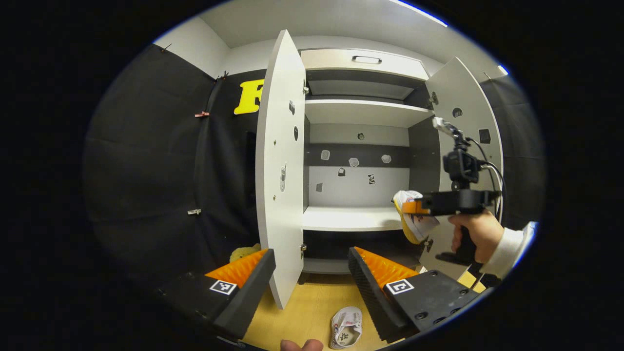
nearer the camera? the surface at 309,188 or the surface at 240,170 surface at 309,188
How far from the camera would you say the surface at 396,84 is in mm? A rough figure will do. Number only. 470
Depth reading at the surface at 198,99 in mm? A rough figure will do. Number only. 736
